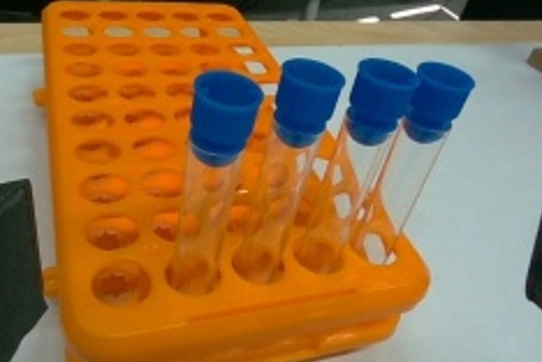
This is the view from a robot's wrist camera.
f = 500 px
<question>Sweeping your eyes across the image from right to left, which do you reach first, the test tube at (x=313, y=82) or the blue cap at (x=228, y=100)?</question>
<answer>The test tube</answer>
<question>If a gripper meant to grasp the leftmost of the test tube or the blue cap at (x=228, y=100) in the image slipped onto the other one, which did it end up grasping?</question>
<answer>The test tube</answer>
